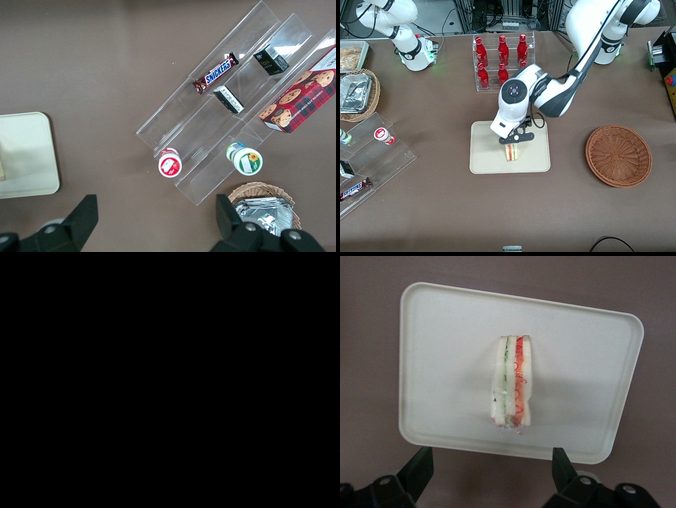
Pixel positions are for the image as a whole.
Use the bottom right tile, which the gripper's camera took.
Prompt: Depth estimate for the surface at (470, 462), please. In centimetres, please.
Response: 37.1 centimeters

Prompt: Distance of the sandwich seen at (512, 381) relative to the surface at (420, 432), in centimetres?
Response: 20.1 centimeters

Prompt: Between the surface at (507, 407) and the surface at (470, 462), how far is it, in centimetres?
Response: 16.2 centimeters

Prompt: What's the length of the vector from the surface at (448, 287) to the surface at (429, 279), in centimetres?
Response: 3.0 centimeters

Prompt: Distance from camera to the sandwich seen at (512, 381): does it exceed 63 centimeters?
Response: No

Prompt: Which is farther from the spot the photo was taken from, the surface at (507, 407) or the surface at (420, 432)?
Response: The surface at (420, 432)

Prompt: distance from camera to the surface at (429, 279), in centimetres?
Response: 29.9 centimeters

